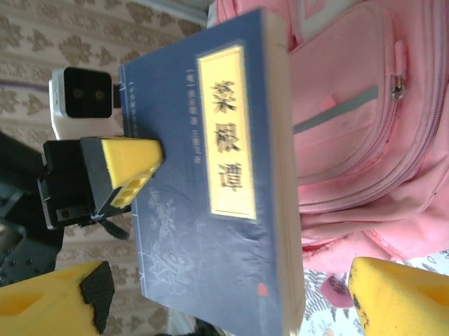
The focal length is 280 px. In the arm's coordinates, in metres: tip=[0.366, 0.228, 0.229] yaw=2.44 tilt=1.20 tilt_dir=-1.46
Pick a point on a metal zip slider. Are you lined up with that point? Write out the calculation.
Metal zip slider: pixel (398, 91)
Spot straight below the gripper: (447, 253)
Offset right in the picture ≈ -0.006 m
Offset up in the picture ≈ 0.110 m
Picture right, in the arm's axes = (cos(yaw), sin(yaw)) = (cos(2.44), sin(2.44)) = (-0.764, 0.645)
Picture up, in the arm's axes = (-sin(yaw), cos(yaw)) = (-0.645, -0.764)
Move = offset right × picture right + offset up × picture up = -0.006 × (-0.764, 0.645) + 0.110 × (-0.645, -0.764) = (-0.066, -0.088) m
Goal = tip + move = (0.366, 0.228) + (-0.066, -0.088) = (0.300, 0.140) m
Distance to move = √((-0.066)² + (-0.088)²) = 0.110 m
Lined up (within 0.02 m)? 0.110 ≥ 0.02, so no
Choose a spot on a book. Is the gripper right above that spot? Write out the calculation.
Book: pixel (215, 213)
Spot straight below the gripper: (447, 253)
Offset right in the picture ≈ -0.059 m
Offset up in the picture ≈ 0.026 m
Picture right, in the arm's axes = (cos(yaw), sin(yaw)) = (cos(2.44), sin(2.44)) = (-0.764, 0.645)
Picture up, in the arm's axes = (-sin(yaw), cos(yaw)) = (-0.645, -0.764)
Move = offset right × picture right + offset up × picture up = -0.059 × (-0.764, 0.645) + 0.026 × (-0.645, -0.764) = (0.028, -0.058) m
Goal = tip + move = (0.366, 0.228) + (0.028, -0.058) = (0.394, 0.170) m
Distance to move = √(0.028² + (-0.058)²) = 0.064 m
Lined up (within 0.02 m)? 0.064 ≥ 0.02, so no
